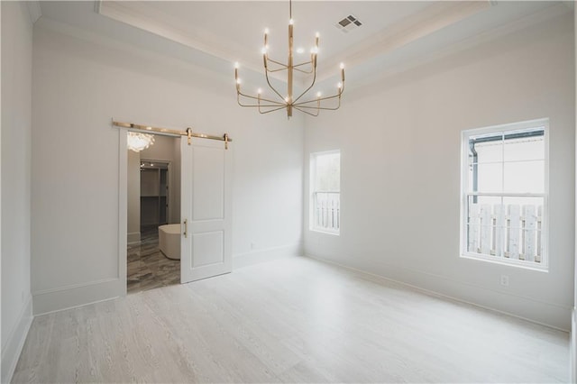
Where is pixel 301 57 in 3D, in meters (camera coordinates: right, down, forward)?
(0.20, -2.11, 4.19)

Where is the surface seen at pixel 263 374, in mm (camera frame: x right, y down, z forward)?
(-189, 1393, 2041)

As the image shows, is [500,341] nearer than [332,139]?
Yes

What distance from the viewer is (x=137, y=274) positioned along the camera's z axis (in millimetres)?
4391

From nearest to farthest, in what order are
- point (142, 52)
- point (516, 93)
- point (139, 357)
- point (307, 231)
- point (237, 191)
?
point (139, 357), point (516, 93), point (142, 52), point (237, 191), point (307, 231)

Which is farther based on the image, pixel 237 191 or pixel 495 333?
pixel 237 191

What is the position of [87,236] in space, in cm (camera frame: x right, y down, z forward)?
(-246, 55, 328)

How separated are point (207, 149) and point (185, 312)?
2.40m

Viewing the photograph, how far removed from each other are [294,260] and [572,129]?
4228mm

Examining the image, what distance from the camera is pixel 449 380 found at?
1965 millimetres

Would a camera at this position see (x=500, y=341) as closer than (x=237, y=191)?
Yes

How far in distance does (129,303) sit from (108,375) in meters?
1.40

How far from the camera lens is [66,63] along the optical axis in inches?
123

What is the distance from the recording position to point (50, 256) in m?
3.04

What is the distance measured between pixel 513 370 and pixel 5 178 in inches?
165

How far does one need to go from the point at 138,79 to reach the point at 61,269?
8.40 ft

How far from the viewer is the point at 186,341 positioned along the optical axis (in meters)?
2.50

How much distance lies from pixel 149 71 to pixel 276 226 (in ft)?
10.9

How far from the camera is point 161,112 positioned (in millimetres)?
3859

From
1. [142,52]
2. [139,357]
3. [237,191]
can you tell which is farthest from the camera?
[237,191]

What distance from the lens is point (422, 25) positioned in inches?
129

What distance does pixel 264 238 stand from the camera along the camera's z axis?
512 centimetres

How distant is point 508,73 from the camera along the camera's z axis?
10.1 feet
